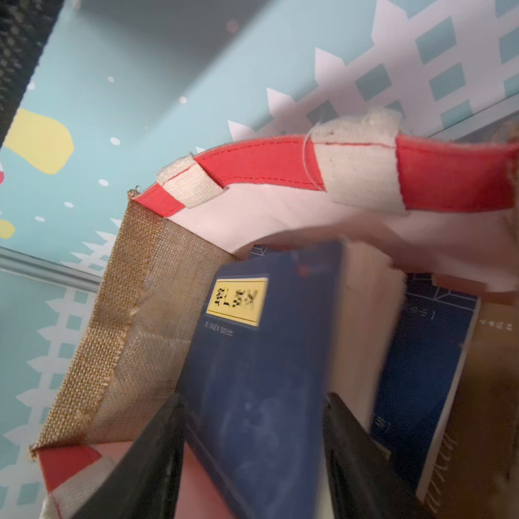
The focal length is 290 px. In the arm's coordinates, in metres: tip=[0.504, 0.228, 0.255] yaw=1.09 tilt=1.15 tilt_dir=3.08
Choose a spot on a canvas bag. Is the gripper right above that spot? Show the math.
Canvas bag: pixel (462, 209)
Where the gripper would land: (381, 424)
Gap right in the image ≈ 0.070 m
Gap up in the image ≈ 0.060 m
Image right, in the arm's axes = (cos(yaw), sin(yaw)) = (cos(1.09), sin(1.09)) = (0.462, 0.887)
Image up, in the arm's axes = (-sin(yaw), cos(yaw)) = (-0.887, 0.462)
Move = gap right × image right + gap up × image up = 0.070 × (0.462, 0.887) + 0.060 × (-0.887, 0.462) = (-0.021, 0.090) m
Target = tip + move = (0.504, 0.228) + (-0.021, 0.090) = (0.483, 0.318) m
Distance to move = √((-0.021)² + 0.090²) = 0.092 m
Lined up (within 0.02 m)? 0.092 ≥ 0.02, so no
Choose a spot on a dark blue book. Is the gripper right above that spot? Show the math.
Dark blue book: pixel (425, 359)
Where the gripper would land: (381, 424)
Gap right in the image ≈ 0.029 m
Gap up in the image ≈ 0.030 m
Image right, in the arm's axes = (cos(yaw), sin(yaw)) = (cos(1.09), sin(1.09)) = (0.462, 0.887)
Image up, in the arm's axes = (-sin(yaw), cos(yaw)) = (-0.887, 0.462)
Move = gap right × image right + gap up × image up = 0.029 × (0.462, 0.887) + 0.030 × (-0.887, 0.462) = (-0.013, 0.040) m
Target = tip + move = (0.504, 0.228) + (-0.013, 0.040) = (0.491, 0.268) m
Distance to move = √((-0.013)² + 0.040²) = 0.042 m
Lined up (within 0.02 m)? 0.042 ≥ 0.02, so no
